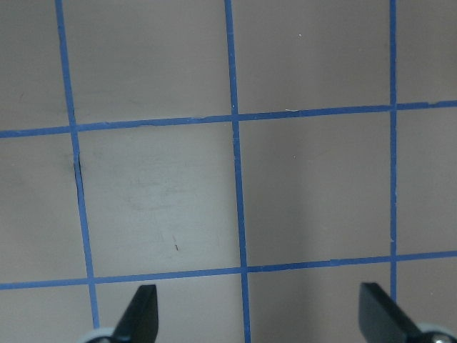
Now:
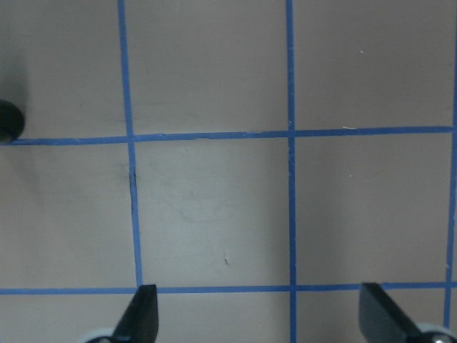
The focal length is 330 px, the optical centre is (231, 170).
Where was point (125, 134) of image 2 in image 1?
[67, 124]
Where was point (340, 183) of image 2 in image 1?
[285, 164]
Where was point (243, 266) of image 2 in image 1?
[194, 251]
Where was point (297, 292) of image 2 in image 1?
[248, 274]
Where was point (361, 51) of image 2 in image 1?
[299, 34]
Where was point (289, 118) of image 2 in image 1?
[232, 103]
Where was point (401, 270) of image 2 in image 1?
[348, 247]
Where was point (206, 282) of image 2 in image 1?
[158, 269]
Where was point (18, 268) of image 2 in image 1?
out of view
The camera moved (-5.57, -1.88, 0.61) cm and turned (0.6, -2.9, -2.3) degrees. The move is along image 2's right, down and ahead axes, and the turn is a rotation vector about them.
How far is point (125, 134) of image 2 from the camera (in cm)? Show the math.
Same point in image 1: (67, 124)
Lens distortion: small
Corrected for the turn = (67, 124) rotated by (-0.6, 2.9, 2.3) degrees = (89, 122)
Shift in x = 89 - 125 = -36 px
Pixels from centre = 89 - 231 = -142 px
Depth = (focal length · move right - pixels from centre · move ahead) / shift = (330 · (-5.57) - (-142) · 0.61) / (-36) = (-1838.1 - (-86.62)) / (-36) = -1751.48 / (-36) = 48.7 cm
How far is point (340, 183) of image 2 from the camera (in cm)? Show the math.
Same point in image 1: (285, 164)
Lens distortion: small
Corrected for the turn = (285, 164) rotated by (-0.6, 2.9, 2.3) degrees = (302, 170)
Shift in x = 302 - 340 = -38 px
Pixels from centre = 302 - 231 = 71 px
Depth = (focal length · move right - pixels from centre · move ahead) / shift = (330 · (-5.57) - 71 · 0.61) / (-38) = (-1838.1 - 43.31) / (-38) = -1881.41 / (-38) = 49.5 cm
